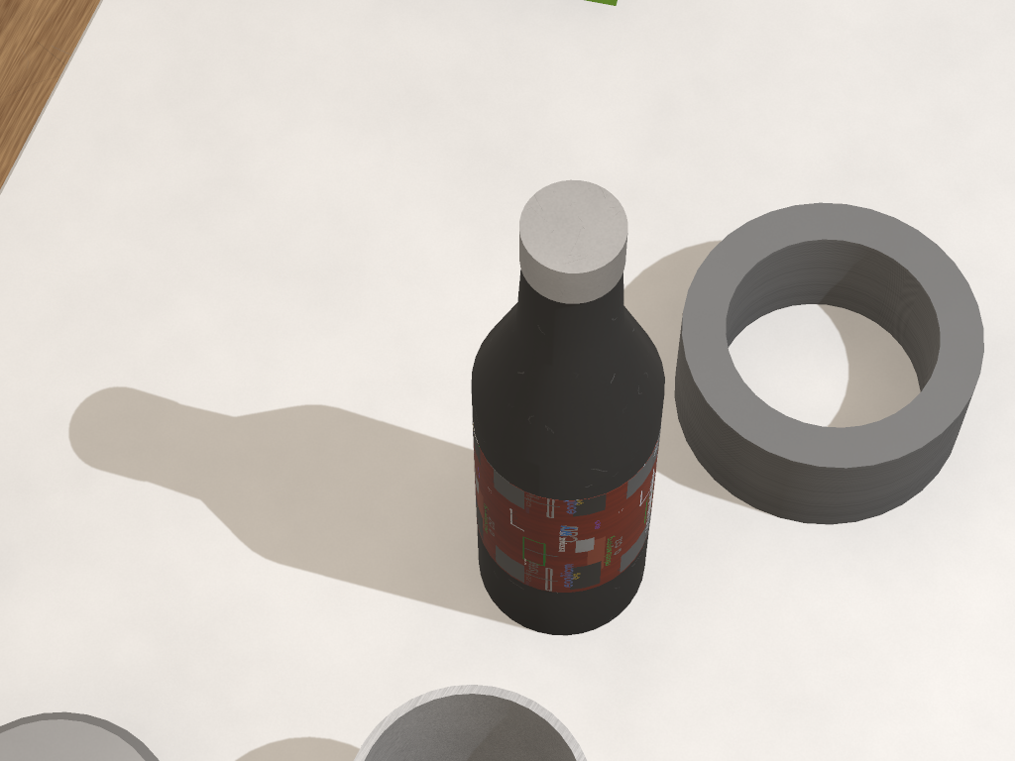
Width of the roll of tape please. Give it in m.
Answer:
Around 0.10 m
